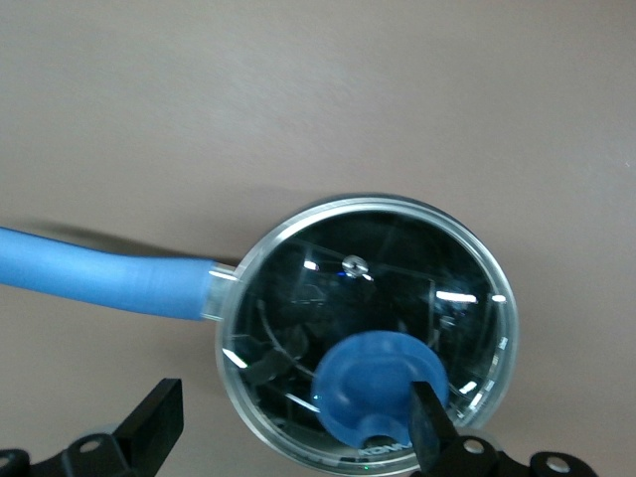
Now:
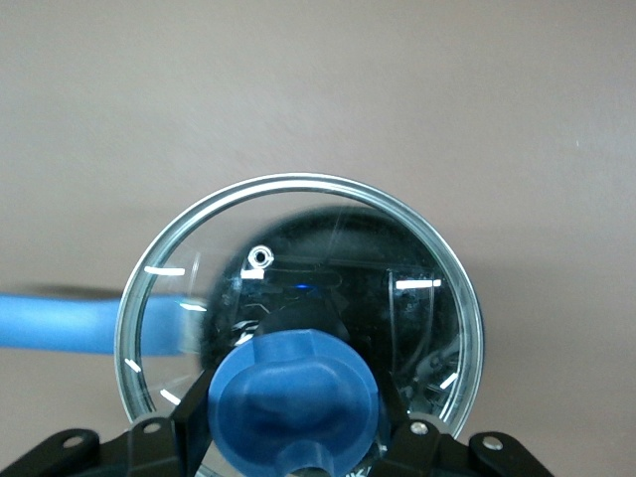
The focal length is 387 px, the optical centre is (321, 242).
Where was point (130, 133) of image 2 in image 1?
[168, 76]
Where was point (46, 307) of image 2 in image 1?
[66, 251]
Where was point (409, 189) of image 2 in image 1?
[449, 183]
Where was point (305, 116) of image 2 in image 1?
[356, 89]
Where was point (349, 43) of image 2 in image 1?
[416, 17]
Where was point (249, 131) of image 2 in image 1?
[295, 95]
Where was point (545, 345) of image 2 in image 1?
[550, 357]
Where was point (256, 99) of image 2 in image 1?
[308, 62]
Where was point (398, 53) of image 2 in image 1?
[465, 37]
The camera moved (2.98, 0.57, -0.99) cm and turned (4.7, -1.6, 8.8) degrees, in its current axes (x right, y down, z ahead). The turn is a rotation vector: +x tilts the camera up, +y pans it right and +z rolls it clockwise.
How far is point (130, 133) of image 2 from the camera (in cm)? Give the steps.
In image 1: (168, 76)
Lens distortion: small
Without the rotation = (168, 76) rotated by (-4.7, 1.6, -8.8) degrees = (164, 137)
Shift in x = 164 - 130 = 34 px
Pixels from centre = 164 - 321 = -157 px
Depth = (focal length · move right - pixels from centre · move ahead) / shift = (387 · 2.98 - (-157) · (-0.99)) / 34 = (1153.26 - 155.43) / 34 = 997.83 / 34 = 29.3 cm
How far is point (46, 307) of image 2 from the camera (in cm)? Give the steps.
In image 1: (66, 251)
Lens distortion: small
Without the rotation = (66, 251) rotated by (-4.7, 1.6, -8.8) degrees = (86, 320)
Shift in x = 86 - 46 = 40 px
Pixels from centre = 86 - 321 = -235 px
Depth = (focal length · move right - pixels from centre · move ahead) / shift = (387 · 2.98 - (-235) · (-0.99)) / 40 = (1153.26 - 232.65) / 40 = 920.61 / 40 = 23.0 cm
